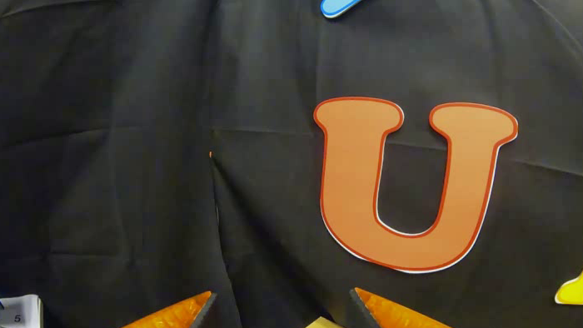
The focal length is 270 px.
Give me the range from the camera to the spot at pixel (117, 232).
Approx. 51.3 cm.
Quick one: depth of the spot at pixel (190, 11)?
Approx. 51.8 cm.
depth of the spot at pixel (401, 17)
Approx. 33.0 cm.
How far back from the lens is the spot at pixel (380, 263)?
Approx. 36.9 cm.
